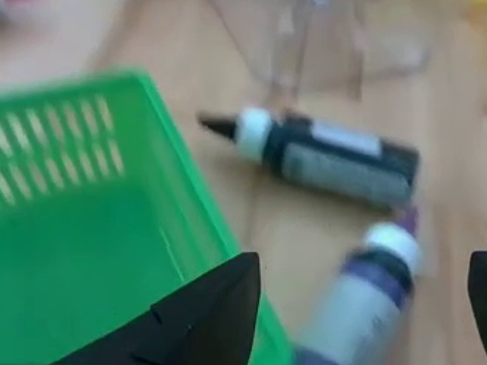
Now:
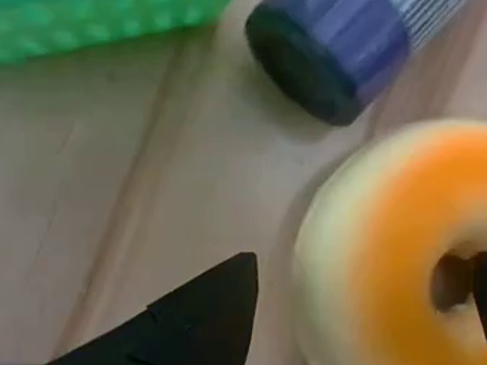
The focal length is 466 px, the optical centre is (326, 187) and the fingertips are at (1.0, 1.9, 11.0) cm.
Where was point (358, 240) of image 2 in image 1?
out of view
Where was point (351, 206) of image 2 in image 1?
out of view
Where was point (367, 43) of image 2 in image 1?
out of view
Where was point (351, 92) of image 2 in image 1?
out of view
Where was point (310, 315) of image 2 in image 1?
out of view
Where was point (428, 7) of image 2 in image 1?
[366, 360]
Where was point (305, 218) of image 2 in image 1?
out of view
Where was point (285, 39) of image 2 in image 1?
out of view
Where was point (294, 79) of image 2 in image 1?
out of view
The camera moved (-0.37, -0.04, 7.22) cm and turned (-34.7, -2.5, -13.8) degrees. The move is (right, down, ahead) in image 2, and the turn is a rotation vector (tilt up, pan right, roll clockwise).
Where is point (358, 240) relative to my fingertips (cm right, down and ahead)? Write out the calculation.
Same point in image 1: out of view, so can't triangulate
Depth ≈ 9.7 cm
Right of the camera = (x − centre x) × depth ÷ focal length = (358 − 326) × 9.7 ÷ 466 = 0.7 cm
Down from the camera = (y − centre y) × depth ÷ focal length = (240 − 187) × 9.7 ÷ 466 = 1.1 cm
Offset = (right, down, depth) − fingertips = (0.7, 1.1, 9.7) − (1.0, 1.9, 11.0) = (-0.3, -0.8, -1.3) cm
Between the fingers? maybe
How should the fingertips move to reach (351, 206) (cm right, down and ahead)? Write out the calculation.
Same point in image 1: out of view, so can't triangulate
Depth ≈ 9.9 cm
Right of the camera = (x − centre x) × depth ÷ focal length = (351 − 326) × 9.9 ÷ 466 = 0.5 cm
Down from the camera = (y − centre y) × depth ÷ focal length = (206 − 187) × 9.9 ÷ 466 = 0.4 cm
Offset = (right, down, depth) − fingertips = (0.5, 0.4, 9.9) − (1.0, 1.9, 11.0) = (-0.5, -1.5, -1.1) cm
Between the fingers? maybe
